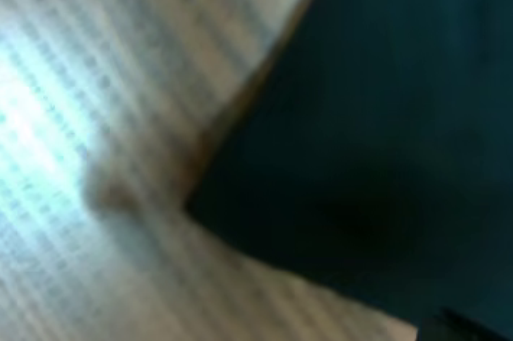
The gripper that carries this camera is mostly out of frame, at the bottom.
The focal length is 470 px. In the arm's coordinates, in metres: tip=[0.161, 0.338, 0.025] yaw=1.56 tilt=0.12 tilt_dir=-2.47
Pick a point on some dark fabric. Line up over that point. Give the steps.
Dark fabric: at (435, 175)
Where the gripper would land: (207, 245)
Gap right in the image: about 0.056 m
Gap up in the image: about 0.023 m
Image right, in the arm's axes = (cos(yaw), sin(yaw)) = (cos(1.56), sin(1.56)) = (0.011, 1.000)
Image up, in the arm's axes = (-sin(yaw), cos(yaw)) = (-1.000, 0.011)
Move = gap right * image right + gap up * image up = 0.056 * (0.011, 1.000) + 0.023 * (-1.000, 0.011) = (-0.022, 0.056) m
Goal = tip + move = (0.161, 0.338) + (-0.022, 0.056) = (0.139, 0.394) m
Distance to move = sqrt((-0.022)^2 + 0.056^2) = 0.060 m
Lined up before moving (within 0.02 m)? 0.060 >= 0.02, so no
